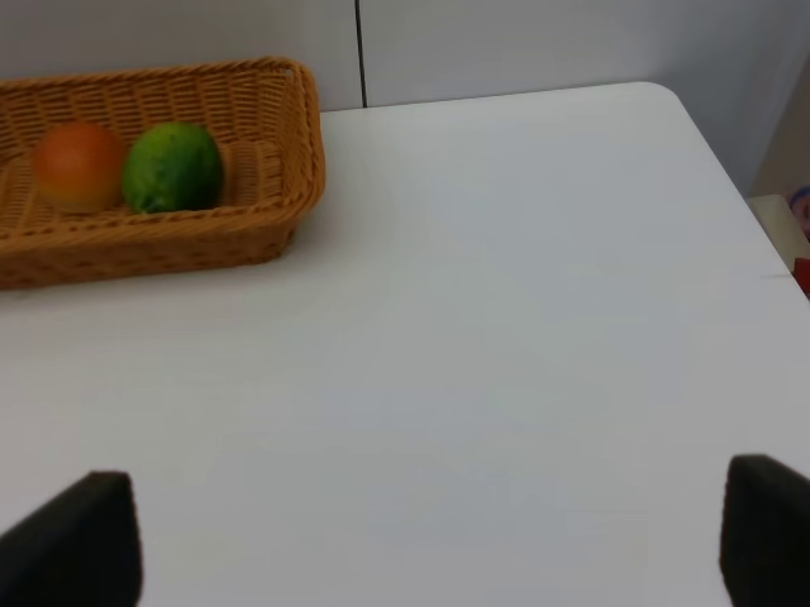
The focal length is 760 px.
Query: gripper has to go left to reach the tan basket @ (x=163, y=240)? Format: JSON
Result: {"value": true}
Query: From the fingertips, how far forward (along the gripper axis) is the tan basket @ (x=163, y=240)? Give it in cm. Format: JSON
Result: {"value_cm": 34.8}
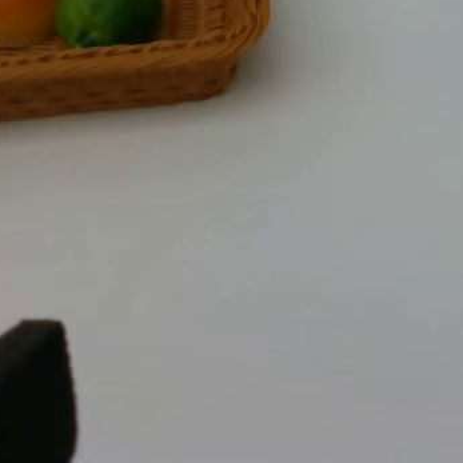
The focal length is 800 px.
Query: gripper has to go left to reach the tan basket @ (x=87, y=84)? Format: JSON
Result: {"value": true}
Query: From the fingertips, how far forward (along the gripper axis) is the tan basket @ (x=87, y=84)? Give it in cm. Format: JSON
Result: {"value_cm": 36.5}
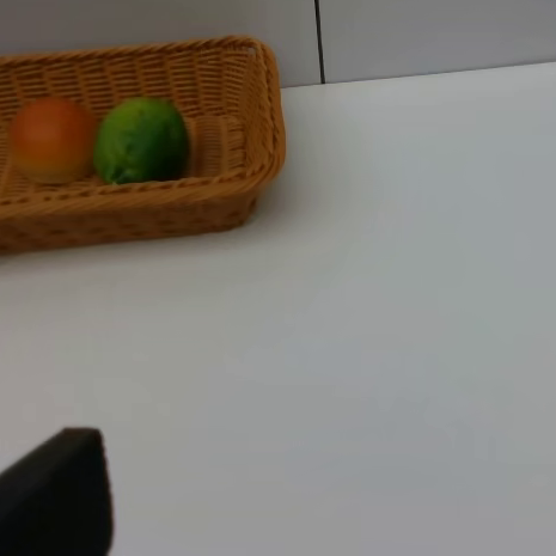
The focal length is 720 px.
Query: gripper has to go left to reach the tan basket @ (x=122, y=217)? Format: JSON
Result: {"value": true}
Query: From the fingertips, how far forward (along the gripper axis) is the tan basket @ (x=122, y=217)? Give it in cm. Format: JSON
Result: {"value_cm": 36.5}
